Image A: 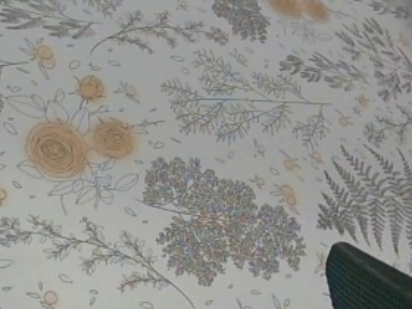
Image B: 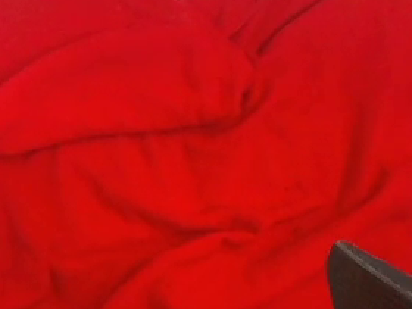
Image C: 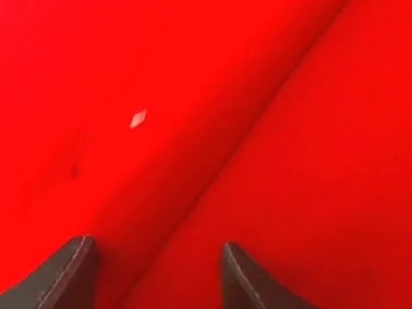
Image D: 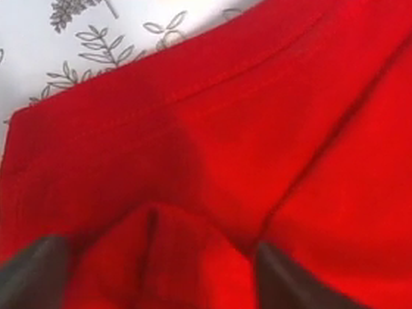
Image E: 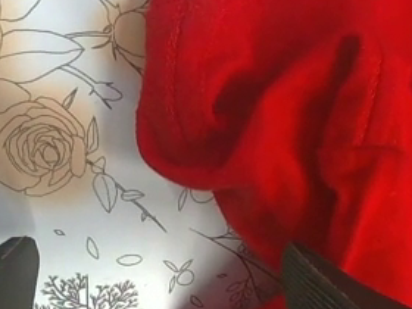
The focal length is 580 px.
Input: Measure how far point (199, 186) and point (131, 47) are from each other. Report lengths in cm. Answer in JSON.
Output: {"value_cm": 3.8}
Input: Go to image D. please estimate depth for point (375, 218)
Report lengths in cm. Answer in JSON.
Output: {"value_cm": 19.6}
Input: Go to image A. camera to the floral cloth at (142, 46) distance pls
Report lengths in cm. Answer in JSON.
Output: {"value_cm": 42.8}
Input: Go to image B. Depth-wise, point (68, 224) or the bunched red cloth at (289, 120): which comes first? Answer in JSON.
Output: {"value": "point (68, 224)"}
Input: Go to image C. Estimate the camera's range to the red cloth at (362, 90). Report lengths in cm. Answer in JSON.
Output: {"value_cm": 14.4}
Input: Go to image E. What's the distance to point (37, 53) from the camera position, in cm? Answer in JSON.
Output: {"value_cm": 13.6}
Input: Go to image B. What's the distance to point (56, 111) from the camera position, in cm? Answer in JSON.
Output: {"value_cm": 26.7}
